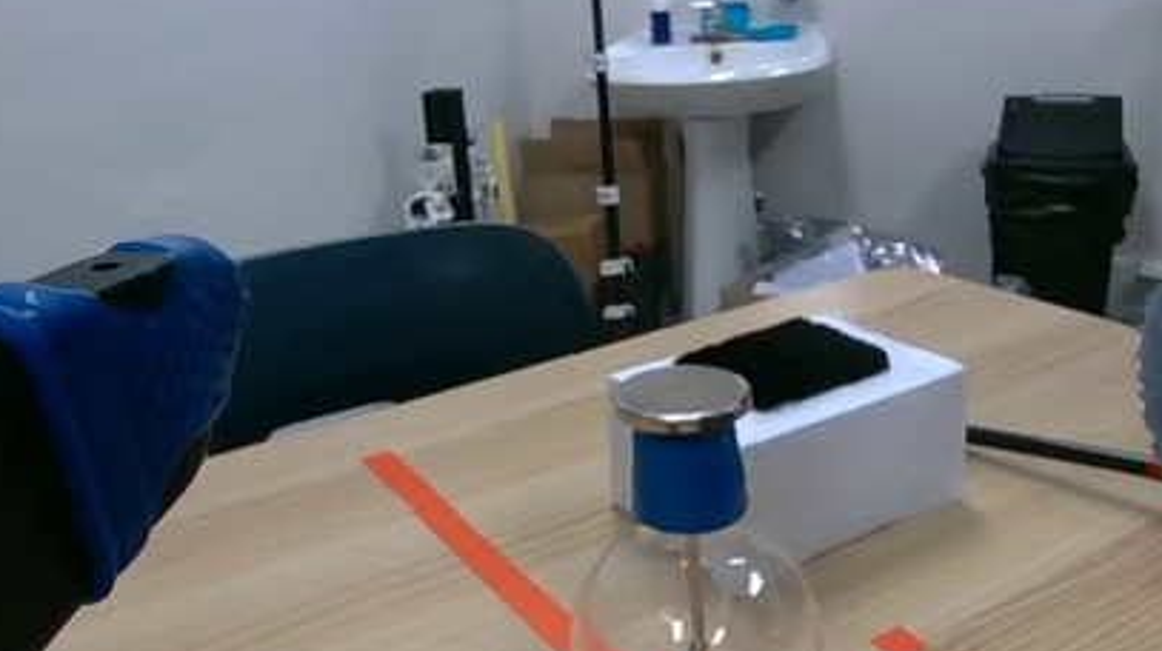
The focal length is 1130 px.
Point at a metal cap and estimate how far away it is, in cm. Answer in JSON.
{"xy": [683, 398], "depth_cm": 38.1}
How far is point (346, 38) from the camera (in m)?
2.118
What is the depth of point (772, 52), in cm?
265.8
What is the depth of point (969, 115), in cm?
270.8
